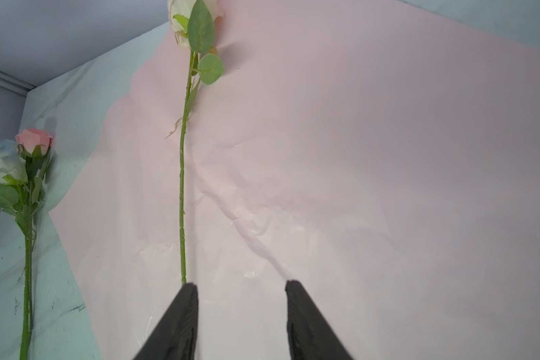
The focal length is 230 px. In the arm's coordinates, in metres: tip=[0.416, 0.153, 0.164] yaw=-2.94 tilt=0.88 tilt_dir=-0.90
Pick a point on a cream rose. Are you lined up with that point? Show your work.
Cream rose: pixel (193, 10)
Spot straight below the gripper: (309, 260)
Offset right in the picture ~ -0.099 m
Offset up in the picture ~ 0.268 m
Picture right, in the arm's axes = (cos(yaw), sin(yaw)) = (cos(-2.94), sin(-2.94)) = (-0.980, -0.200)
Picture up, in the arm's axes = (-sin(yaw), cos(yaw)) = (0.200, -0.980)
Move = offset right * picture right + offset up * picture up = -0.099 * (-0.980, -0.200) + 0.268 * (0.200, -0.980) = (0.151, -0.243) m
New position = tip + move = (0.416, 0.153) + (0.151, -0.243) = (0.567, -0.090) m
Length of the move = sqrt(0.151**2 + (-0.243)**2) = 0.286 m
Lined up (within 0.02 m)? 0.286 >= 0.02, so no
